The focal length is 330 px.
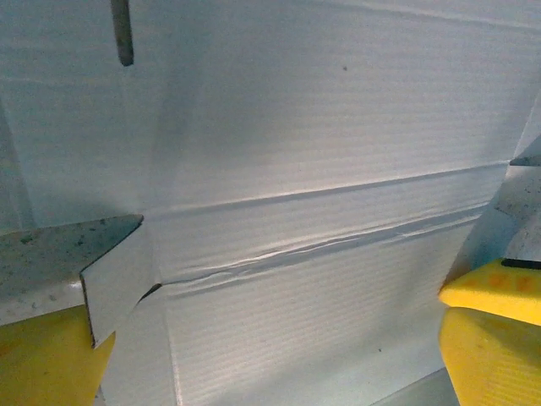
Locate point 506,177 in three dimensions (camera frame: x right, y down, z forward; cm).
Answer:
(13.7, -1.5, 18.9)

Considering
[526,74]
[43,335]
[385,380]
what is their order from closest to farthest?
1. [43,335]
2. [526,74]
3. [385,380]

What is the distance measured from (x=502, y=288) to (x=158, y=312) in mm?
175

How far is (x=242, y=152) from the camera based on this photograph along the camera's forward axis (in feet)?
0.37

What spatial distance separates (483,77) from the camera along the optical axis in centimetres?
15.2

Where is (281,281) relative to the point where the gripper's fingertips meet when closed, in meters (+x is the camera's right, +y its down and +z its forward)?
(0.004, 0.000, 0.048)

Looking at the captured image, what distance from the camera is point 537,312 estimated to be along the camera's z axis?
166 mm

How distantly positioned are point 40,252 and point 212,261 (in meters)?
0.05

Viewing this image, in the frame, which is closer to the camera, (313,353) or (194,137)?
(194,137)

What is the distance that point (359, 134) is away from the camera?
132 mm

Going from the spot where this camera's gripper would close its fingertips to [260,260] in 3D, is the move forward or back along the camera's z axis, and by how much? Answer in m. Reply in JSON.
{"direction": "forward", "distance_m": 0.039}

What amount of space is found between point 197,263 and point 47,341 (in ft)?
0.18

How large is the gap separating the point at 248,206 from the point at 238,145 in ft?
0.08

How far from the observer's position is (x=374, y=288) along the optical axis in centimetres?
17.1

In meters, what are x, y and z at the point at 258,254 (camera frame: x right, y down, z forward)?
(-0.005, 0.020, 0.131)

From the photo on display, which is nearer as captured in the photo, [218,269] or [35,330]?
[35,330]

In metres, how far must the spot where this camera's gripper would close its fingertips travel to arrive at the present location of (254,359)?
0.07

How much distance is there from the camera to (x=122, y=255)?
3.91 inches

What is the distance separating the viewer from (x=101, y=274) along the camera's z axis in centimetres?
9.1

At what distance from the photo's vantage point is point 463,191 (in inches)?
6.91

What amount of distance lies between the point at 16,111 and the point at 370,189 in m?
0.13

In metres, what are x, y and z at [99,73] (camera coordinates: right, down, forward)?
(-0.046, -0.035, 0.087)

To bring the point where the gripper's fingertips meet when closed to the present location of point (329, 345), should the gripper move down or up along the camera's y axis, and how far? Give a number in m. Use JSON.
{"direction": "down", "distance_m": 0.041}

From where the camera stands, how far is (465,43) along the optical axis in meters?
0.14

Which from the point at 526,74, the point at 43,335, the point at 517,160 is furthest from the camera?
the point at 517,160

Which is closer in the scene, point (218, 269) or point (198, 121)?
point (198, 121)

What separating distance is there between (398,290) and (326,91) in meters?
0.12
